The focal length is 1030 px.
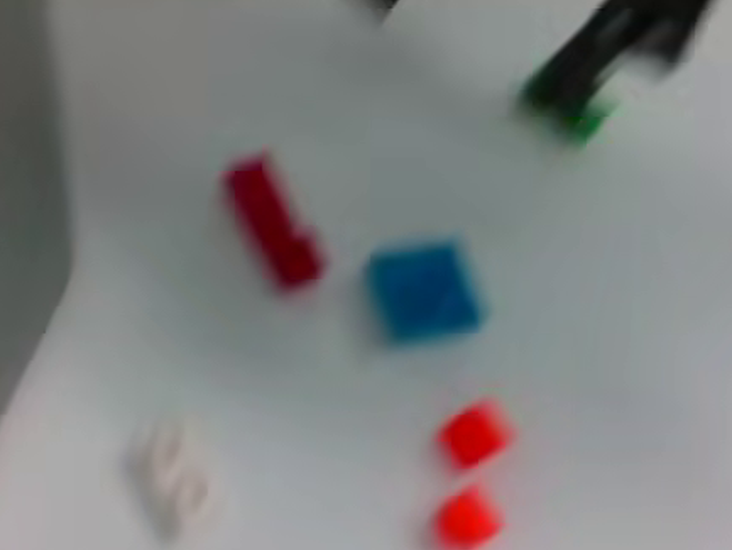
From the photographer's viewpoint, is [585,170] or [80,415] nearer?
[80,415]

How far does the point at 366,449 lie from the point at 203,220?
97 millimetres

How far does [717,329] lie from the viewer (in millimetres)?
367

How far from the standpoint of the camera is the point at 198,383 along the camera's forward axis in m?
0.324

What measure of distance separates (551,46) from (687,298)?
0.381 feet

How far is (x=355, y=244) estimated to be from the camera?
1.177 feet

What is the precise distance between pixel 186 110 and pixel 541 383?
0.159 m

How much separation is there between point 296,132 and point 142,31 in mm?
72

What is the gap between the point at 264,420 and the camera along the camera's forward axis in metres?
0.321

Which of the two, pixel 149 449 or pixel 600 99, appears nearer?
pixel 149 449

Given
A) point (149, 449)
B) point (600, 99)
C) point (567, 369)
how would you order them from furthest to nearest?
point (600, 99) > point (567, 369) > point (149, 449)

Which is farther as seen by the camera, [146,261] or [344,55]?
[344,55]

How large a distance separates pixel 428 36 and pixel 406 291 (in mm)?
121

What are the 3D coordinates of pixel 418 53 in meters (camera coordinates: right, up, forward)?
(0.020, 0.086, 0.405)

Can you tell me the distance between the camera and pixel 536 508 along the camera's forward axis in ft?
1.062

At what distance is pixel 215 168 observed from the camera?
14.33 inches

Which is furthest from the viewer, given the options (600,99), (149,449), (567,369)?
(600,99)

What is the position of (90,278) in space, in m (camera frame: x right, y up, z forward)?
(-0.091, -0.001, 0.335)

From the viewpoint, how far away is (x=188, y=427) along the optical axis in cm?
31.6

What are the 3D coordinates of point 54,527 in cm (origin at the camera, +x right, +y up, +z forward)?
(-9.1, -7.4, 29.5)

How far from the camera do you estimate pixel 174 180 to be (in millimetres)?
359

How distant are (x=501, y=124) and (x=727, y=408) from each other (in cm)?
13.0

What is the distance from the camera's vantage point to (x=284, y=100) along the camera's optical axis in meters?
0.384
